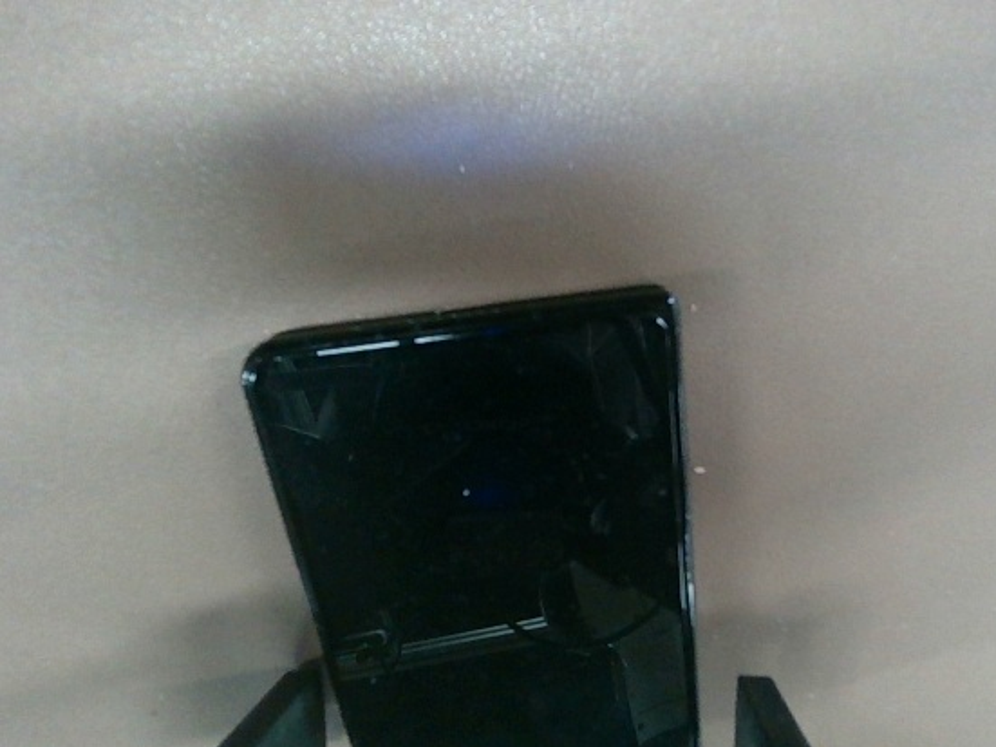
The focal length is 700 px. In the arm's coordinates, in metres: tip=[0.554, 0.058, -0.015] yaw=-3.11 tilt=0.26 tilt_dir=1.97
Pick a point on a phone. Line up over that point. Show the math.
Phone: pixel (476, 465)
Where the gripper would land: (536, 691)
Error right in the picture: about -0.009 m
Error up in the picture: about 0.066 m
Picture right, in the arm's axes = (cos(yaw), sin(yaw)) = (cos(-3.11), sin(-3.11)) = (-1.000, -0.032)
Picture up, in the arm's axes = (-sin(yaw), cos(yaw)) = (0.032, -1.000)
Move = error right * picture right + error up * picture up = -0.009 * (-1.000, -0.032) + 0.066 * (0.032, -1.000) = (0.011, -0.066) m
New position = tip + move = (0.554, 0.058) + (0.011, -0.066) = (0.565, -0.008) m
Length of the move = sqrt(0.011^2 + (-0.066)^2) = 0.067 m
Lined up before the move (within 0.02 m)? 0.067 >= 0.02, so no
